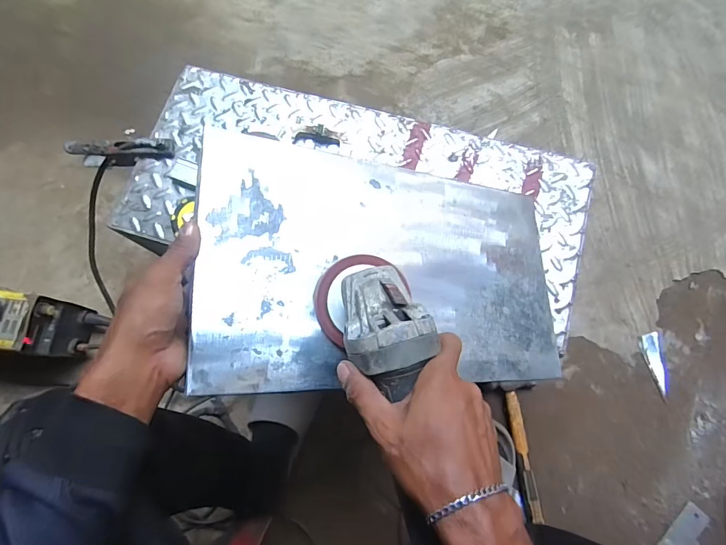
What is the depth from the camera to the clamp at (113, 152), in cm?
62.8
